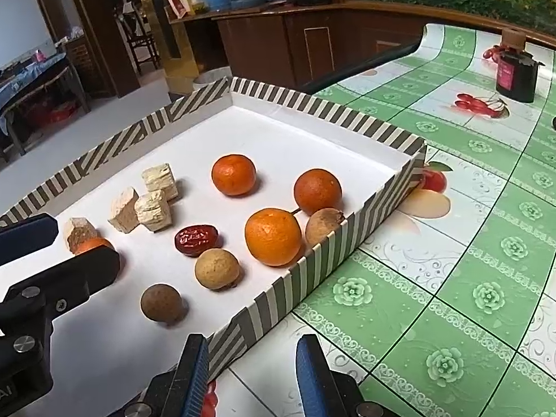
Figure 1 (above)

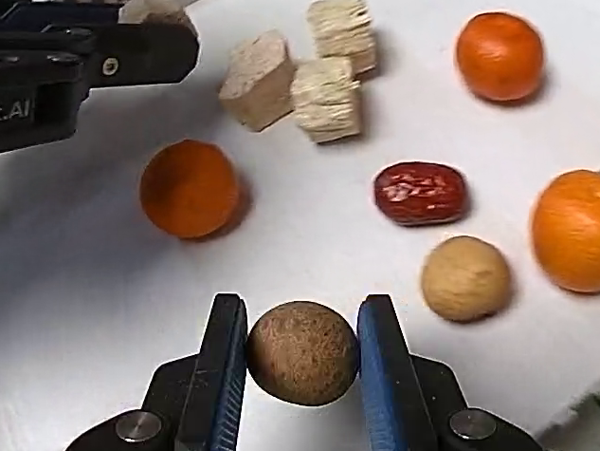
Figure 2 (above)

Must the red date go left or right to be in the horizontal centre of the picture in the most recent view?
Left.
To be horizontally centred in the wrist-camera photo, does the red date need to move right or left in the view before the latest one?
Right.
